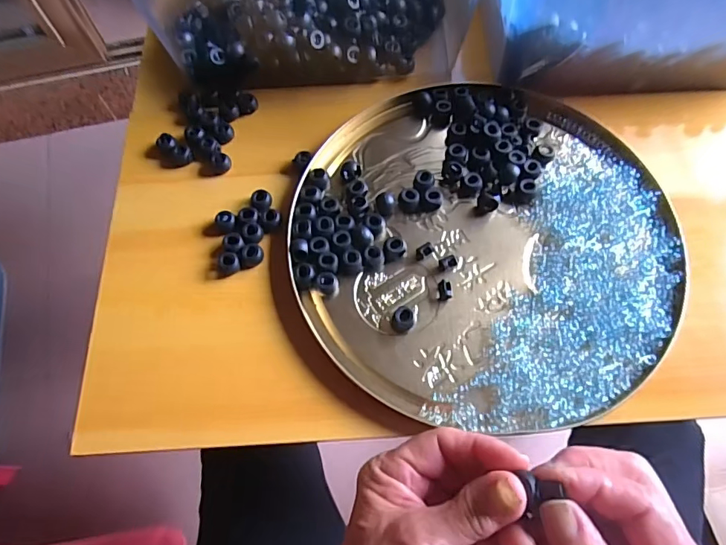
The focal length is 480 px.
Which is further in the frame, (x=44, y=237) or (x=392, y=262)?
(x=44, y=237)

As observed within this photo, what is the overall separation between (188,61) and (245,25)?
0.061m

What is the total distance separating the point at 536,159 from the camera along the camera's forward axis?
1.320 feet

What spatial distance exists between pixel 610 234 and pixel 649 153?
8.10 inches

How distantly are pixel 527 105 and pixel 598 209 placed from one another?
0.372 feet

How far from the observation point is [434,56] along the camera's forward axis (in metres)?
0.459

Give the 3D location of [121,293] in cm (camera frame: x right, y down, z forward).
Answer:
(-18.5, 1.6, 36.6)

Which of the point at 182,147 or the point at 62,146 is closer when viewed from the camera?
the point at 182,147

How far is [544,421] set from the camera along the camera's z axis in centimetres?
32.1

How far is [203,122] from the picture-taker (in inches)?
16.63

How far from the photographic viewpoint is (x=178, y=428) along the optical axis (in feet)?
1.107

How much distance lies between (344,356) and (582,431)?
1.183 ft

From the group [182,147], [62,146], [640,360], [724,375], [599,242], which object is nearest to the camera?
[640,360]

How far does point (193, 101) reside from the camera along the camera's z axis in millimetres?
434

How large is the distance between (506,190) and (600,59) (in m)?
0.135

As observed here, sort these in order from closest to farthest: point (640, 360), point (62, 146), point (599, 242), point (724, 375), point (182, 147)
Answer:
1. point (640, 360)
2. point (599, 242)
3. point (182, 147)
4. point (62, 146)
5. point (724, 375)

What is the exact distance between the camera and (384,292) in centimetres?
36.8

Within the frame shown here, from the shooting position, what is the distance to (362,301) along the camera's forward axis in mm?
364

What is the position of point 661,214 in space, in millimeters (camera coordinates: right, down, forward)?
(238, -46, 385)

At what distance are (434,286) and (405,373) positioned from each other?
0.232 feet

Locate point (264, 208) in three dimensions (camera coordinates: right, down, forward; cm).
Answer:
(-8.0, -5.1, 38.8)

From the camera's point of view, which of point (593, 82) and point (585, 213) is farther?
point (593, 82)

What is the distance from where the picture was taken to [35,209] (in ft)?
3.329
